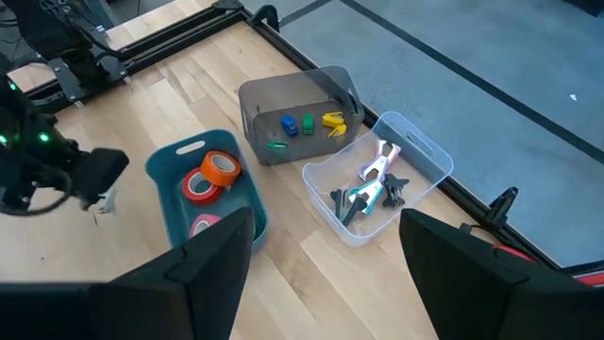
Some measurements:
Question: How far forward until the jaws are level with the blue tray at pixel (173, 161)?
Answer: Projected onto the approach axis, the distance from the fingertips to the blue tray at pixel (173, 161) comes to 0.372 metres.

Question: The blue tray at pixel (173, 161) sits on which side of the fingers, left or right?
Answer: With respect to the fingers, the blue tray at pixel (173, 161) is located on the left.

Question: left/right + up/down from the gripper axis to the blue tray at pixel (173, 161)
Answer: In the tool frame, pointing the fingers straight at the blue tray at pixel (173, 161) calls for a shift of 0.218 metres to the left and 0.106 metres down.

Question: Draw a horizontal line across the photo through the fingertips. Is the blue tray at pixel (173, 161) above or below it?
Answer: In the photo, the blue tray at pixel (173, 161) is above the fingertips.

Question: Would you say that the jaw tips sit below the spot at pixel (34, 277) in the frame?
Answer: No.

